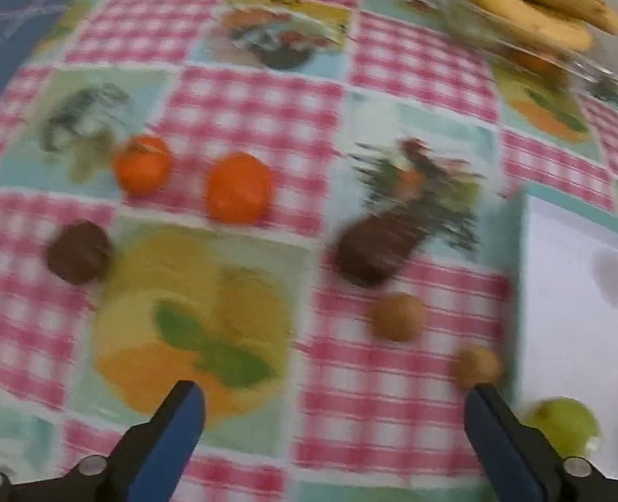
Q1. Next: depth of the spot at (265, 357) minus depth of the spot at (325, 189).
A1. -43 mm.

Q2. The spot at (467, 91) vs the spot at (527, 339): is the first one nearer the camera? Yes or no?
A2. No.

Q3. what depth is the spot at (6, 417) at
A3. 158 mm.

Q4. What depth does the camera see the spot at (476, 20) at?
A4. 273 mm.

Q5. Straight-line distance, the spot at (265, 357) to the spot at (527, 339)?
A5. 156 mm.

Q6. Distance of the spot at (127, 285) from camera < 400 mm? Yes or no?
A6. Yes.

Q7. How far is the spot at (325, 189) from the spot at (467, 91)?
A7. 157 mm.

